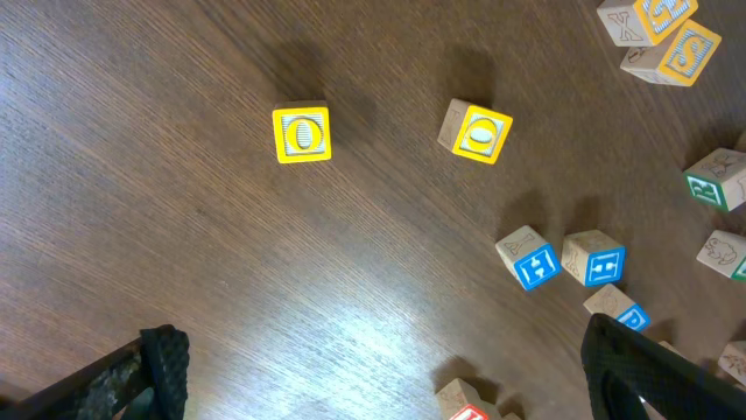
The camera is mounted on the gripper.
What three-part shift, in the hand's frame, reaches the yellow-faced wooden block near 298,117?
left 40 millimetres; up 27 millimetres; forward 137 millimetres
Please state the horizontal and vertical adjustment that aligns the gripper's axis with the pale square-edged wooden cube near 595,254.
right 163 millimetres; down 79 millimetres
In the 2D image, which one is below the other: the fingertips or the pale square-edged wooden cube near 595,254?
the fingertips
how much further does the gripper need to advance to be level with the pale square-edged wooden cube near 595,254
164 millimetres
